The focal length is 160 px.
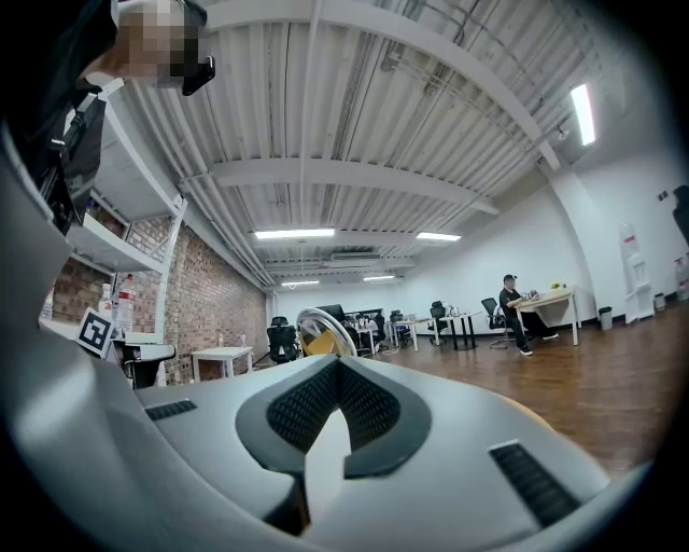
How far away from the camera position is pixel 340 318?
4.588ft

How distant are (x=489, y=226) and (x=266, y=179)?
428.9 cm

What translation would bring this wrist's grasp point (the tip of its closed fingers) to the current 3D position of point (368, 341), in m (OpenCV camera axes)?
(0.683, 1.691, 3.993)

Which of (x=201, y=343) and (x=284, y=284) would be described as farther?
(x=284, y=284)

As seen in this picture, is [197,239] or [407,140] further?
[197,239]

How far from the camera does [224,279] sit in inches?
104.06

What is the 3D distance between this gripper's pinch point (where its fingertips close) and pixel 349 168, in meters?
2.16

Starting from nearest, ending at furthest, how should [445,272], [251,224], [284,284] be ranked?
[251,224] < [445,272] < [284,284]

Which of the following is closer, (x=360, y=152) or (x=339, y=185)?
(x=360, y=152)

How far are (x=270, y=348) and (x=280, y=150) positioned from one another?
3138 millimetres

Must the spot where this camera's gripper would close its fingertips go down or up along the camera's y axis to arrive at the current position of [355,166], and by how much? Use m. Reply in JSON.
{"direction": "up", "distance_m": 1.400}

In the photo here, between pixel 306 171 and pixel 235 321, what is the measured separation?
3057 mm

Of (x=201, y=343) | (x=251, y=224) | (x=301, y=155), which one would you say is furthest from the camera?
(x=251, y=224)

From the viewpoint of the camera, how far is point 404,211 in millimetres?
2914

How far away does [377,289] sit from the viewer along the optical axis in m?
5.14

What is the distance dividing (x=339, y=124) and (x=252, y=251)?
2549 millimetres

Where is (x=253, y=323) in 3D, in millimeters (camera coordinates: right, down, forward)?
(-2389, 1309, 3958)

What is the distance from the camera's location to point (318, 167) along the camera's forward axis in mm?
1695

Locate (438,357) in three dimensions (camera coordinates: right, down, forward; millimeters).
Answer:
(1796, 1548, 2628)

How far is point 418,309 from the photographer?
495.9cm

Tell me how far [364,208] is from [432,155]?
1362 millimetres

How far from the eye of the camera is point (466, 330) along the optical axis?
10.993 ft

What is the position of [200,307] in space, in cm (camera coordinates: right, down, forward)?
(-200.0, 46.2, 185.2)

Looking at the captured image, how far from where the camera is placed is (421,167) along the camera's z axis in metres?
1.95

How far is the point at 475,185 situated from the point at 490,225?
1169 mm

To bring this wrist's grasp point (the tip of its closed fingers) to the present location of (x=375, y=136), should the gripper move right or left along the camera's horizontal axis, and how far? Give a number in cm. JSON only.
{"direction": "right", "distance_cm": 36.9}

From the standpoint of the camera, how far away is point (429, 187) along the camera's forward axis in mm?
2085
